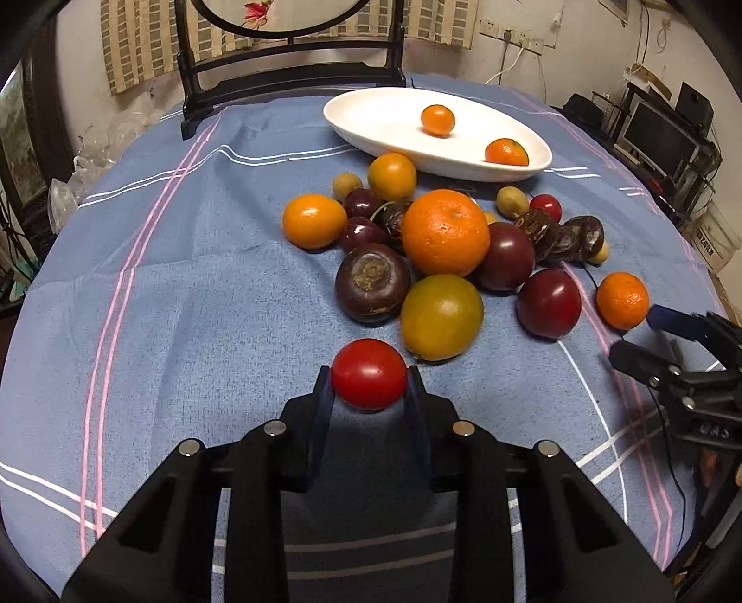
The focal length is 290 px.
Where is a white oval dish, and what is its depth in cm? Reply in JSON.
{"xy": [394, 125], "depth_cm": 28.7}
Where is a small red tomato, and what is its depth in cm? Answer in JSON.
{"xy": [369, 374], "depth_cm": 10.5}
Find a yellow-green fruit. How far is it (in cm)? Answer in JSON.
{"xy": [441, 317], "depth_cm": 11.5}
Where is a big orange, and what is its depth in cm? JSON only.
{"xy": [445, 231], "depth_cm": 12.1}
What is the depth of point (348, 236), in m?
0.15
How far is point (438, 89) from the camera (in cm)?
44.6
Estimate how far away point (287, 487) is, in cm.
6.4
